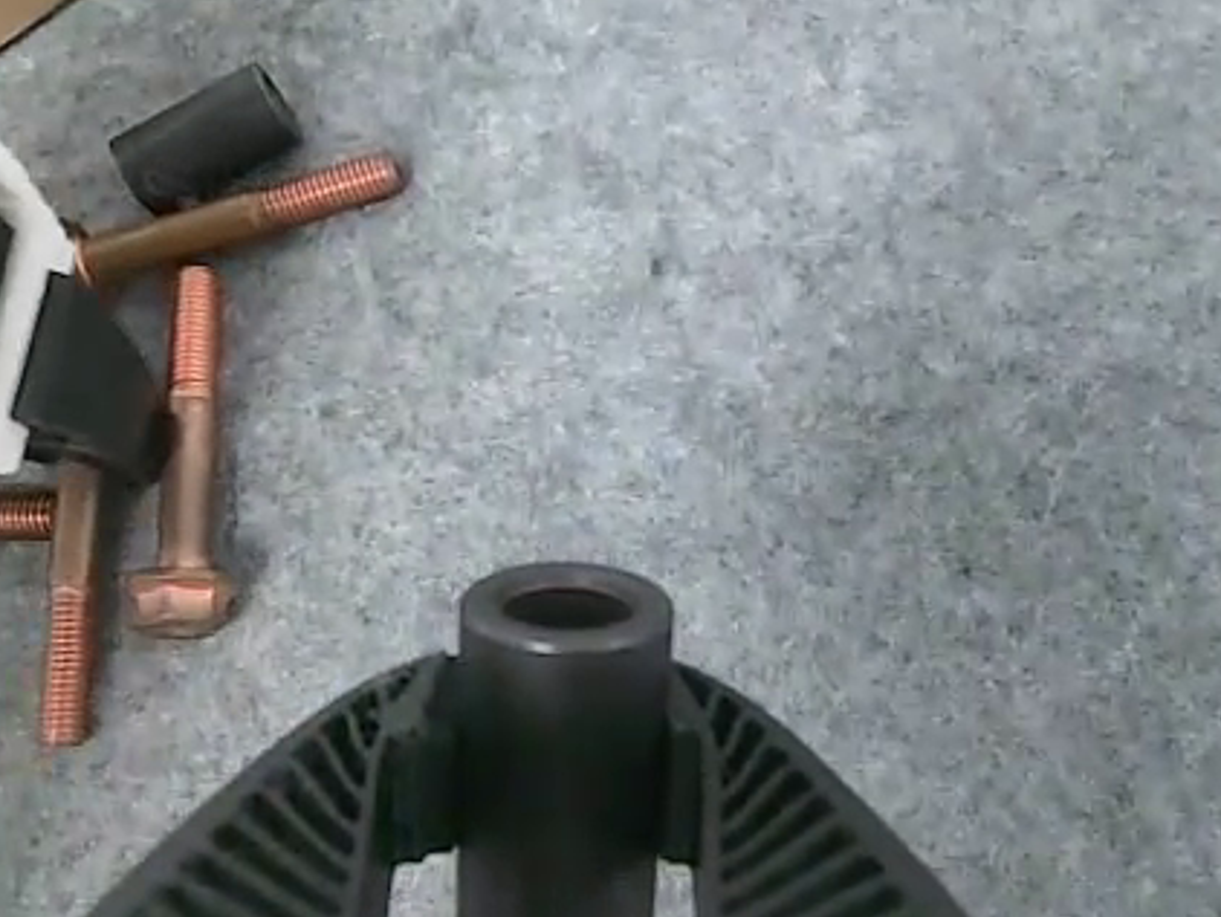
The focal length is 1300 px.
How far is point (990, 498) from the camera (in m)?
0.24
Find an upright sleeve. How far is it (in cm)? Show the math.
Position in the image: (556, 788)
Endpoints: (459, 780), (670, 787)
Apparent size = √((670 − 459)² + (787 − 780)²) = 211 px
True size ≈ 1.9 cm
Distance from the camera = focal length × true size / apparent size = 1300 × 1.9 / 211 = 11.7 cm
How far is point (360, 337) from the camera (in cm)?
26.3
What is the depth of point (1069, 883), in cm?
21.7
